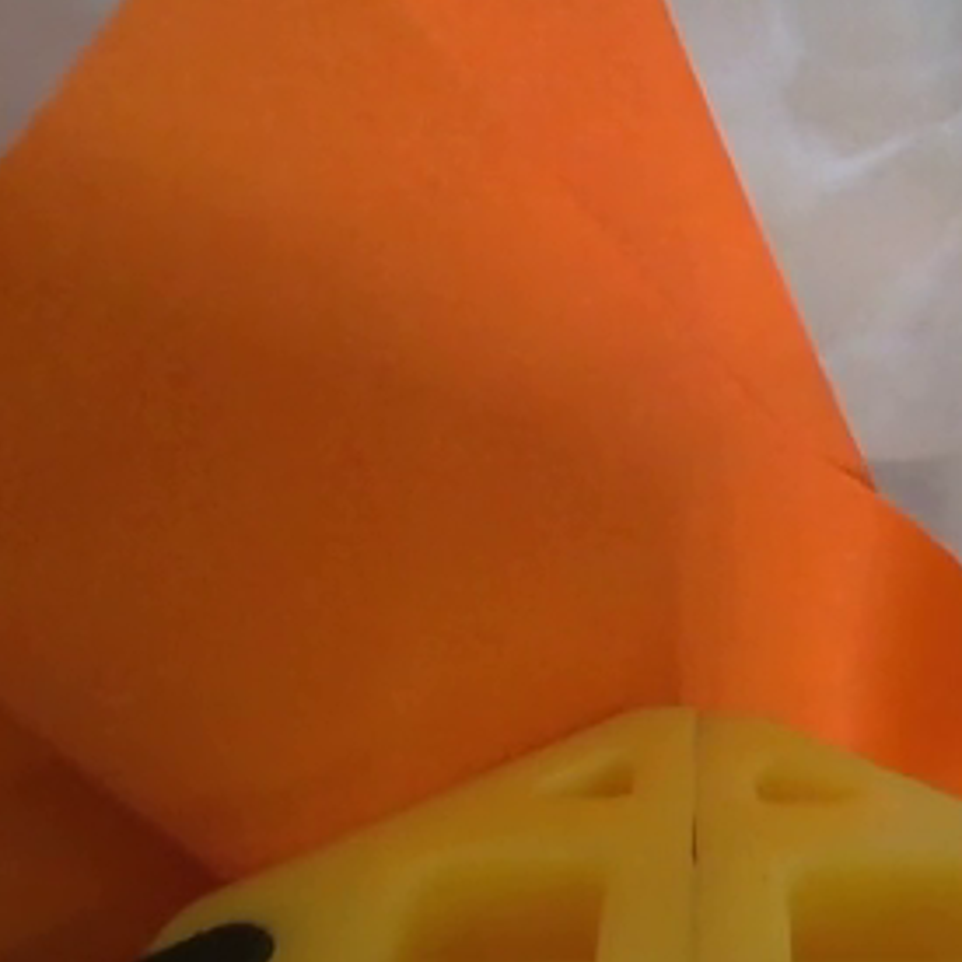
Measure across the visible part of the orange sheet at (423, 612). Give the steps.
Real span: about 4.1 cm
Endpoints: (196, 856), (691, 327)
Span in the image = sqrt((691 - 196)^2 + (856 - 327)^2) = 724 px
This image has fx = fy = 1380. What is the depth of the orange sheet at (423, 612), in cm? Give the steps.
Depth = focal length * real span / span in the image = 1380 * 4.1 / 724 = 7.8 cm
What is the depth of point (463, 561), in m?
0.080
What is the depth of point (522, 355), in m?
0.081
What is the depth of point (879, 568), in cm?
10.6
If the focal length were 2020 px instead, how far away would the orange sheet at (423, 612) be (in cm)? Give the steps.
Depth = focal length * real span / span in the image = 2020 * 4.1 / 724 = 11.4 cm
